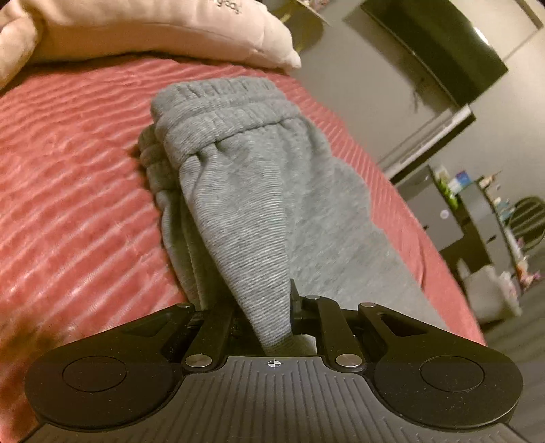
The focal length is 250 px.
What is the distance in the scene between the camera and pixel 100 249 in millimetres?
108

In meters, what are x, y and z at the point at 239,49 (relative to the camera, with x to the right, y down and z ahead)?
(-0.050, -0.252, 0.299)

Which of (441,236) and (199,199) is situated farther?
(441,236)

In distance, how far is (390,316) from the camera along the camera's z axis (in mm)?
85

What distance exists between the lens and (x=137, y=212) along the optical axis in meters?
0.134

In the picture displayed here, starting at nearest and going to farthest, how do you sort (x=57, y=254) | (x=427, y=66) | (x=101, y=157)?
(x=57, y=254) < (x=101, y=157) < (x=427, y=66)

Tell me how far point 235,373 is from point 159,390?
21 mm

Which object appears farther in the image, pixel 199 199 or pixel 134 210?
pixel 134 210

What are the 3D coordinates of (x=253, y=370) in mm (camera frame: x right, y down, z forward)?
(-5, 38, 60)

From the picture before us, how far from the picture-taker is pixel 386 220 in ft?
1.181

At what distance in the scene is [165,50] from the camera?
227 mm

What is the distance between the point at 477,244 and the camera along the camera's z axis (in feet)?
4.176

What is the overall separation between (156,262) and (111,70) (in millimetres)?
193

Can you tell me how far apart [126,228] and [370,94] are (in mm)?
1935

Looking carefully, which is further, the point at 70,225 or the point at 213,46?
the point at 213,46

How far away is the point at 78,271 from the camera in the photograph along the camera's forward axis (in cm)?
9.5

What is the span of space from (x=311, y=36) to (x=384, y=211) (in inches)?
72.64

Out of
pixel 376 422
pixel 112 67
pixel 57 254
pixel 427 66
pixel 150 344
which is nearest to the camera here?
pixel 376 422

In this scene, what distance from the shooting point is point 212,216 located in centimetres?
10.3

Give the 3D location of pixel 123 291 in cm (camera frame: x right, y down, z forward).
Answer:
(-7.4, 3.2, 10.7)

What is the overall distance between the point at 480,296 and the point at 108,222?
1778 mm

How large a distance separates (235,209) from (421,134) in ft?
6.302

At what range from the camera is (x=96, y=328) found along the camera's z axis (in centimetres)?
8.9
